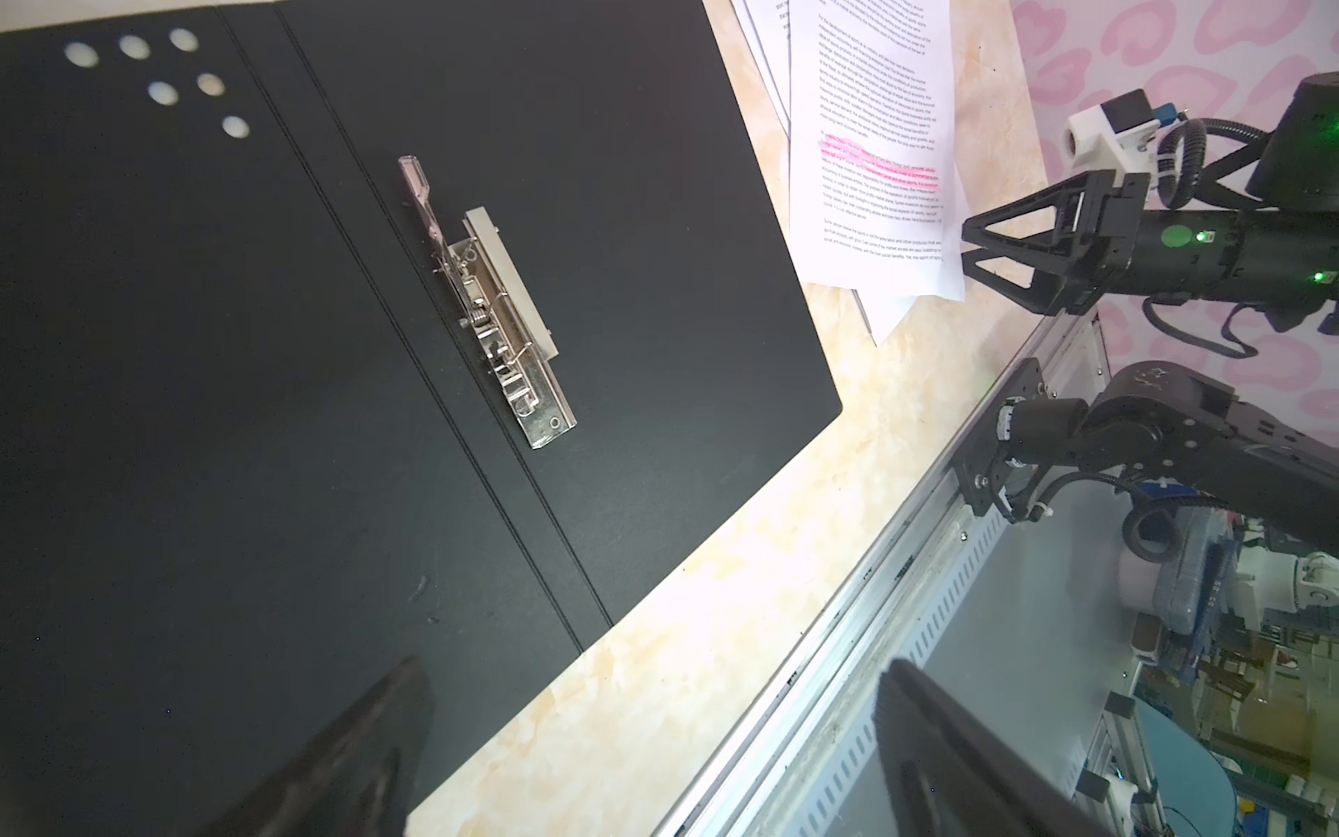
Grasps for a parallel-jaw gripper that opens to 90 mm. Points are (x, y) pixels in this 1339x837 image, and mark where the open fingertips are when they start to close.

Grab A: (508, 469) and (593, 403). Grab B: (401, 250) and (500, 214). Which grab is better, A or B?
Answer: B

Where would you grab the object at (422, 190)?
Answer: [[422, 313], [528, 267]]

